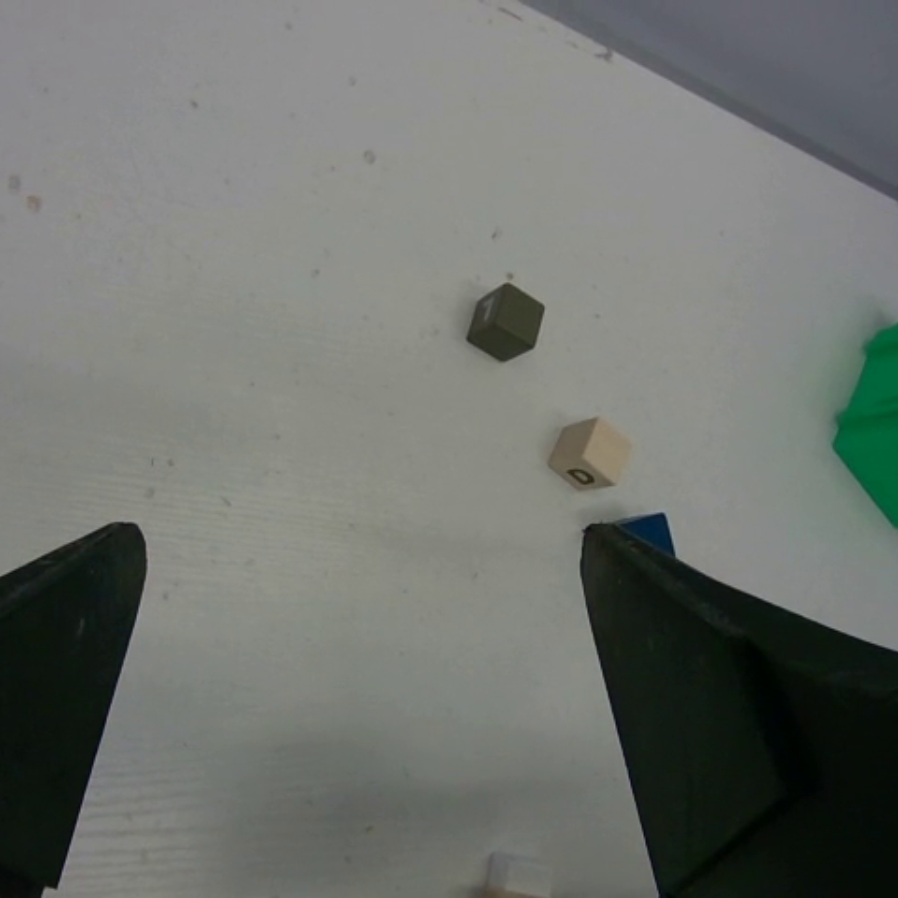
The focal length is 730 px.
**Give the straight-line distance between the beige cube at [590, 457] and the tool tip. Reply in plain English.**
It's 29.3 centimeters.

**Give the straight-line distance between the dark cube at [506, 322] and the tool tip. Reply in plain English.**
It's 28.1 centimeters.

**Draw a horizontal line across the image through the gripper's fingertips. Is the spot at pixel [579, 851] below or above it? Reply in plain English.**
The spot at pixel [579, 851] appears below the gripper's fingertips in the image.

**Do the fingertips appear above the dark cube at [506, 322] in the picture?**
No.

